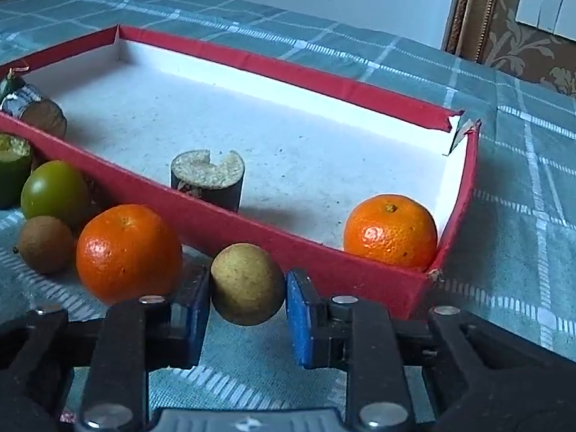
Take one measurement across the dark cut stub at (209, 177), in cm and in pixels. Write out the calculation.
True size ≈ 3.3 cm
Opposite edges: (170, 172), (242, 182)
Size in pixels = sqrt((242 - 170)^2 + (182 - 172)^2) = 73 px
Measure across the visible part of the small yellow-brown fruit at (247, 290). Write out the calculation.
True size ≈ 2.4 cm
Opposite edges: (247, 243), (247, 326)
Size in pixels = 326 - 243 = 83 px
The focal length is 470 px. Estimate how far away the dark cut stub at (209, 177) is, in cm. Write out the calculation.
Depth = focal length * true size / size in pixels = 470 * 3.3 / 73 = 21.2 cm
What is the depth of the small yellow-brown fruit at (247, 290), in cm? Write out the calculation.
Depth = focal length * true size / size in pixels = 470 * 2.4 / 83 = 13.6 cm
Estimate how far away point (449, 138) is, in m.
0.316
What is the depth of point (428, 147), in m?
0.322
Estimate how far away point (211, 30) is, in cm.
53.9
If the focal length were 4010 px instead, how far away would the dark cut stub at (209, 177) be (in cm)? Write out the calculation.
Depth = focal length * true size / size in pixels = 4010 * 3.3 / 73 = 181.3 cm
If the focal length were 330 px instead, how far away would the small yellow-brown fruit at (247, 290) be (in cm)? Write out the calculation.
Depth = focal length * true size / size in pixels = 330 * 2.4 / 83 = 9.5 cm
